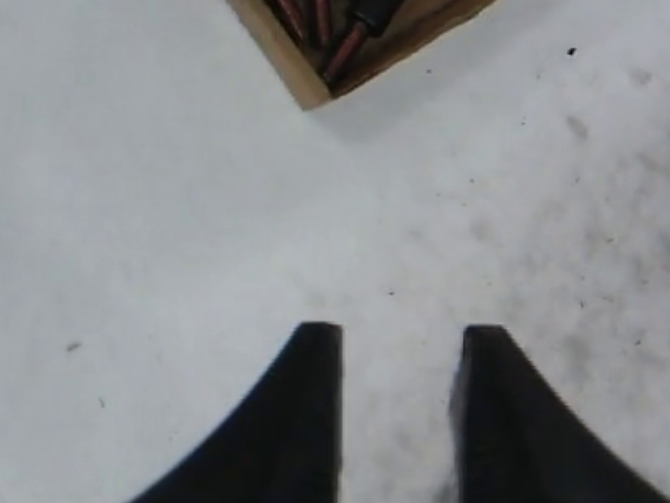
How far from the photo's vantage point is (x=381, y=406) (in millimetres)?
369

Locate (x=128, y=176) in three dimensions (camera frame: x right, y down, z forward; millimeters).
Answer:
(-83, -31, 337)

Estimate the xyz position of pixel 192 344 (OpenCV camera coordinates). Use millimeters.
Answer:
(-58, 38, 348)

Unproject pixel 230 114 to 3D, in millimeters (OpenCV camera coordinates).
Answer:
(-44, -58, 345)

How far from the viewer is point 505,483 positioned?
0.286 feet

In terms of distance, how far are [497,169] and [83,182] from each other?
0.180 m

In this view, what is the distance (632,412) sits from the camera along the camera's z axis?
40.0cm

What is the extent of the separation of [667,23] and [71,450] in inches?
13.11

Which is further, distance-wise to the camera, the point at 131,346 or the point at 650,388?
the point at 650,388

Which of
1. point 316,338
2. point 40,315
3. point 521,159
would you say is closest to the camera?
point 316,338

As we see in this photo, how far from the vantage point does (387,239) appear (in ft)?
1.197

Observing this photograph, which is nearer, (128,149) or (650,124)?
(128,149)

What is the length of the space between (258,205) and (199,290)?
0.042 m

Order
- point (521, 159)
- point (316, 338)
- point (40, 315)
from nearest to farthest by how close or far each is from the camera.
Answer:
1. point (316, 338)
2. point (40, 315)
3. point (521, 159)

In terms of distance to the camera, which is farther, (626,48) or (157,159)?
(626,48)

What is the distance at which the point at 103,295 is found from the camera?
338 millimetres

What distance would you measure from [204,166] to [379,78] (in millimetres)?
86

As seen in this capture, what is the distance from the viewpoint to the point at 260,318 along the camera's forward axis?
1.161 ft

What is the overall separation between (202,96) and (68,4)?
63 millimetres

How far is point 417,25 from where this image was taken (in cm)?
35.7

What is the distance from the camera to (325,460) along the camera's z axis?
0.340 feet

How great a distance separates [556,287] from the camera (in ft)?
1.267

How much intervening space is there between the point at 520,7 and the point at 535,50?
22 millimetres
